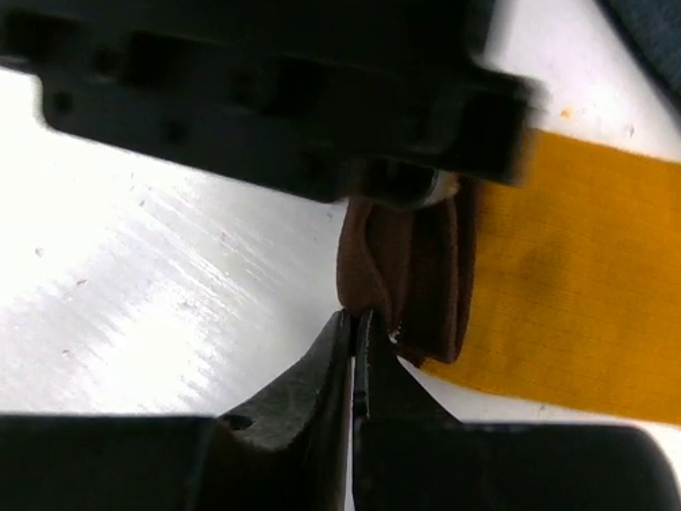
The scene depth at pixel (160, 148) is 7.3 cm.
Along the camera's viewing axis, pixel (64, 256) is 15.5 cm out.
The camera sees pixel (14, 200) at a depth of 15.5 cm.
